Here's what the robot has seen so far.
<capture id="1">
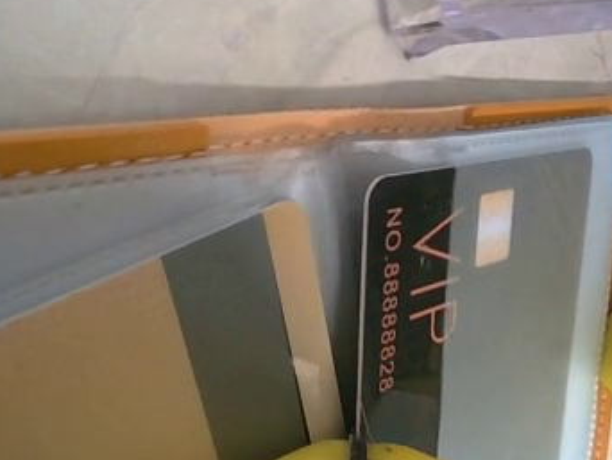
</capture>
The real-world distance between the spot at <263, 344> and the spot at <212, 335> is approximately 0.7 cm.
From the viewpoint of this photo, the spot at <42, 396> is 6.9 cm away.
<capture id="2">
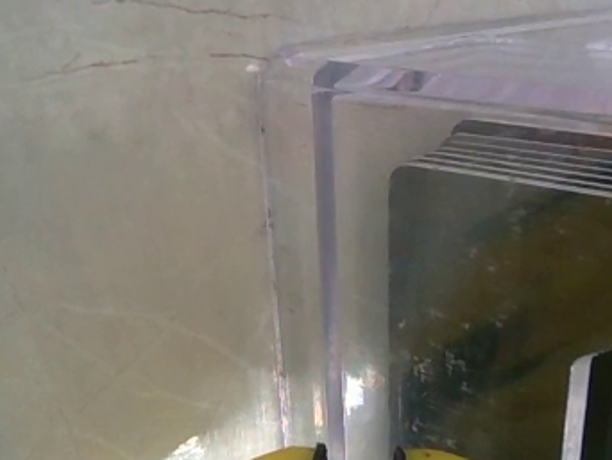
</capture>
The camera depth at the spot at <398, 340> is 11.0 cm.
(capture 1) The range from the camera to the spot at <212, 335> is 7.9 cm.
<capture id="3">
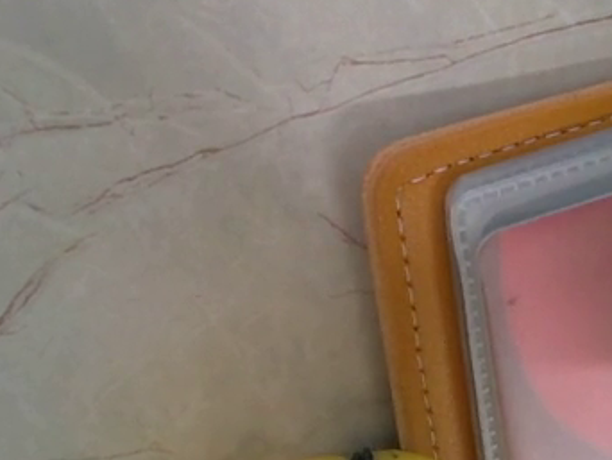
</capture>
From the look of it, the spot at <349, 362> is 8.6 cm from the camera.
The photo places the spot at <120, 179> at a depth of 7.2 cm.
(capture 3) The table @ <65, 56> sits 6.7 cm from the camera.
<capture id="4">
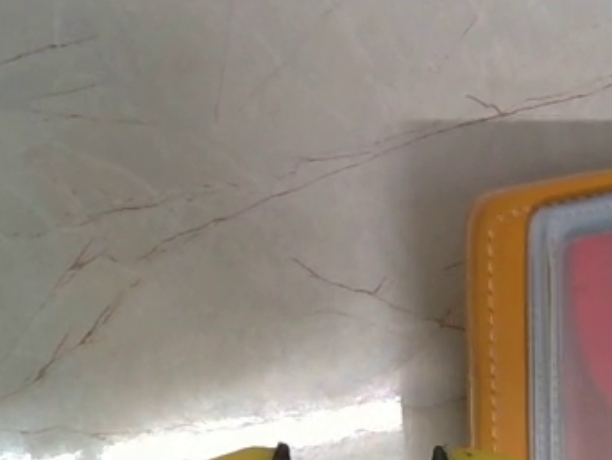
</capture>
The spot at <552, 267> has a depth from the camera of 11.8 cm.
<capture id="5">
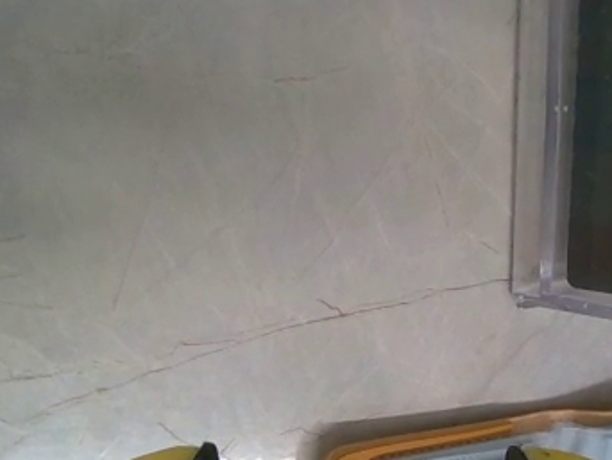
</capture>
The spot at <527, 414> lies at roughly 19.2 cm from the camera.
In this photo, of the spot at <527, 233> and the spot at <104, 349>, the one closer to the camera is the spot at <104, 349>.
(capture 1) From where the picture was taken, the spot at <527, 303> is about 11.1 cm away.
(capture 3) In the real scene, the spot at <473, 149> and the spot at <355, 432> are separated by 3.9 cm, point to point.
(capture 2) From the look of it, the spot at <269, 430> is 10.6 cm from the camera.
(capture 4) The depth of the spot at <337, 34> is 11.5 cm.
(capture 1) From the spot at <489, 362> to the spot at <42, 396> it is 6.6 cm.
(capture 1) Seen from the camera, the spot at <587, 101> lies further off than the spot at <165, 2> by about 5.2 cm.
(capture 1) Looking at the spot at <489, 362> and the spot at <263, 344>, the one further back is the spot at <489, 362>.
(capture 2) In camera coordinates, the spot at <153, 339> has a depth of 9.1 cm.
